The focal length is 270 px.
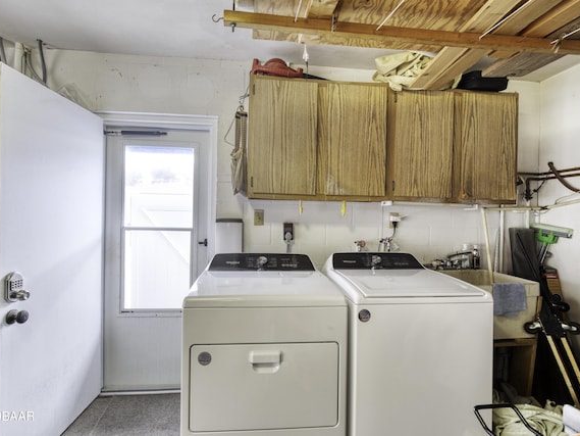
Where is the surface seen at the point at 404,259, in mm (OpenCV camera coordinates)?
(769, 284, 1877)

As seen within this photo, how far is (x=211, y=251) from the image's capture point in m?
2.05

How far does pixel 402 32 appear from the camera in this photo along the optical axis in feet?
3.88

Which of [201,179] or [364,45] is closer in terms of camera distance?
[364,45]

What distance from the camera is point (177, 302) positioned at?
2.11m

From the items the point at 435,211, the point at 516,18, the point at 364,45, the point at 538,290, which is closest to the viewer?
the point at 516,18

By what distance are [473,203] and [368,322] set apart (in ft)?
4.53

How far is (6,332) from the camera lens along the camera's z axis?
48.6 inches

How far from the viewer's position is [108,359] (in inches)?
79.8

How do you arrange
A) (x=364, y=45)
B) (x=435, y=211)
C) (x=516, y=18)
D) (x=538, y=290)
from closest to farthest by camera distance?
(x=516, y=18) < (x=364, y=45) < (x=538, y=290) < (x=435, y=211)

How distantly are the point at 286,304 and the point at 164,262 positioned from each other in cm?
135

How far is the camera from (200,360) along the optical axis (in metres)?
1.12

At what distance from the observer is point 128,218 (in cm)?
207

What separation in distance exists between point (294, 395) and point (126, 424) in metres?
1.35

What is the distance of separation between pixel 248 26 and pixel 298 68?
0.92m

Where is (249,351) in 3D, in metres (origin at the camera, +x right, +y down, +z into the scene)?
(-0.18, 0.57, 1.14)

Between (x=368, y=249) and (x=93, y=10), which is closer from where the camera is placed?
(x=93, y=10)

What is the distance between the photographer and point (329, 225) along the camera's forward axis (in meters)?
2.10

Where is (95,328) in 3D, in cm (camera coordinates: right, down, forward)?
(-142, 80, 190)

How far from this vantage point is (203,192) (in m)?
2.15

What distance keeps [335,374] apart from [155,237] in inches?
64.5

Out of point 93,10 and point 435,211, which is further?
point 435,211

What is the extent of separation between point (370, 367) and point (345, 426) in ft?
0.99
